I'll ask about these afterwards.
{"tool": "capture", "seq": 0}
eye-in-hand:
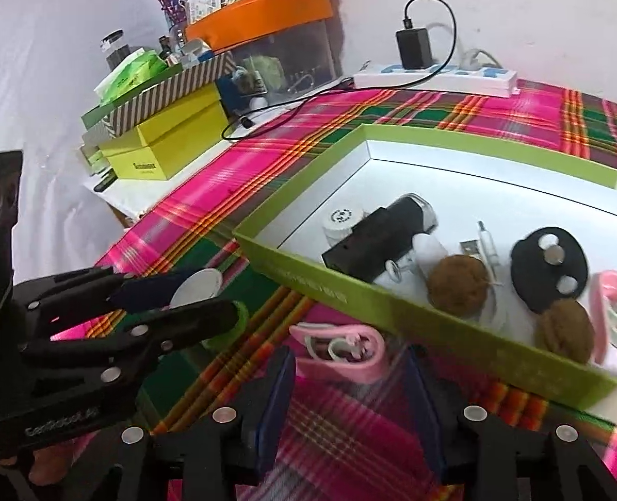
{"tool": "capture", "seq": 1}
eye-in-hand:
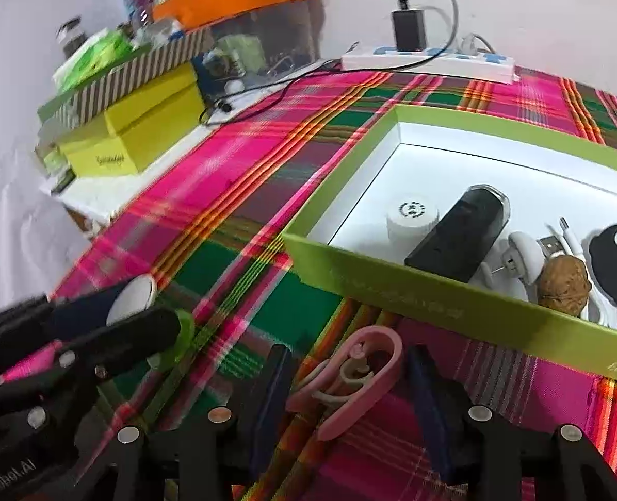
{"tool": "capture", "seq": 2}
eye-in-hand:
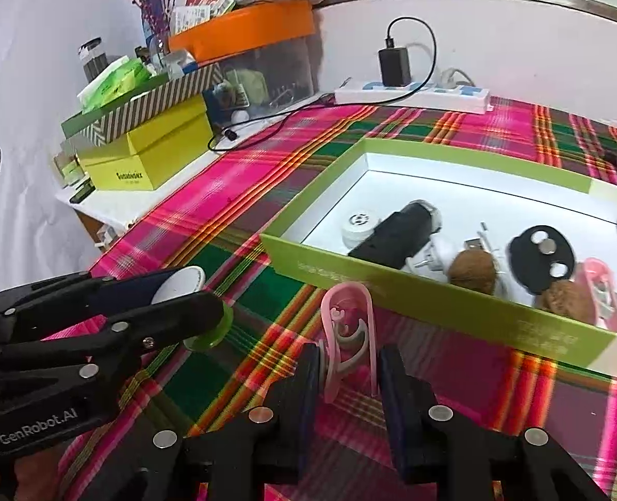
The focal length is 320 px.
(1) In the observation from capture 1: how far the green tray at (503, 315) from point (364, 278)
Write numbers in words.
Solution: six centimetres
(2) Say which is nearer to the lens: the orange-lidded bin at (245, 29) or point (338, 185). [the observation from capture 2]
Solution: point (338, 185)
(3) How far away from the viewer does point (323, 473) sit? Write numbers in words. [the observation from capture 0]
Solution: eleven centimetres
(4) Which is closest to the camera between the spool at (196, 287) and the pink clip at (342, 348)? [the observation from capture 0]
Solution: the pink clip
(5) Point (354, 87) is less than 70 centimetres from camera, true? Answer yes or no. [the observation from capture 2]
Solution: yes
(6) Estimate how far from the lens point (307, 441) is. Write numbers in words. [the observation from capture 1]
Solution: eleven centimetres
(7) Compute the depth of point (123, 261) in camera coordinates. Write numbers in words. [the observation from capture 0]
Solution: thirty centimetres
